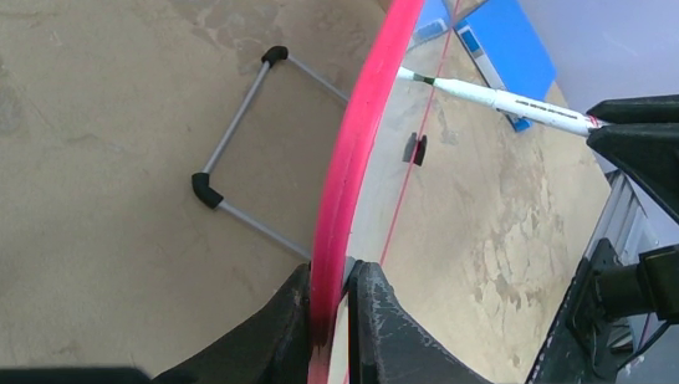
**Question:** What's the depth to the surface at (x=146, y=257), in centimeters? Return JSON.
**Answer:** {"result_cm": 32.2}

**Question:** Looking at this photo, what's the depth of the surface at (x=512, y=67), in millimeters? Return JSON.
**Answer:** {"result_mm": 694}

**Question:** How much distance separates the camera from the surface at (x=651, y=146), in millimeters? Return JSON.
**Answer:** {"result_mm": 235}

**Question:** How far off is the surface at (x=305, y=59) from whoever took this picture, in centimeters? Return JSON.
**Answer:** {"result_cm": 46.3}

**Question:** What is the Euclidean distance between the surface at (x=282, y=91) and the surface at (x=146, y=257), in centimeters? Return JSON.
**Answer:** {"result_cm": 17.7}

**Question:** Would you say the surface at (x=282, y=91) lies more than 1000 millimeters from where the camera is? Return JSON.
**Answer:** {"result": false}

